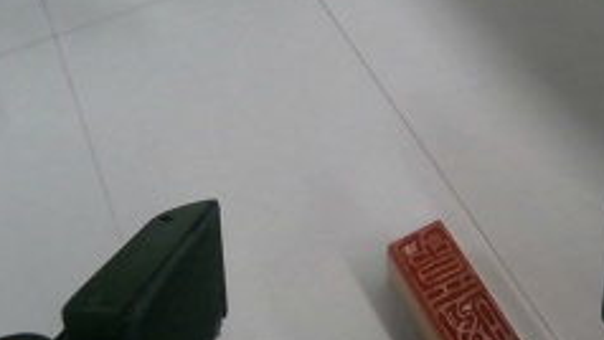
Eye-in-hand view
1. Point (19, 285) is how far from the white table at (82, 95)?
6.8 centimetres
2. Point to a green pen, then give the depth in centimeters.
I can't see the green pen here.
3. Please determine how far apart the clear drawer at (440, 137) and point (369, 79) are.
I'd need a view that shows the clear drawer, and this one doesn't.
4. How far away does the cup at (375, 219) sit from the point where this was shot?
I can't tell, because I don't see any cup.
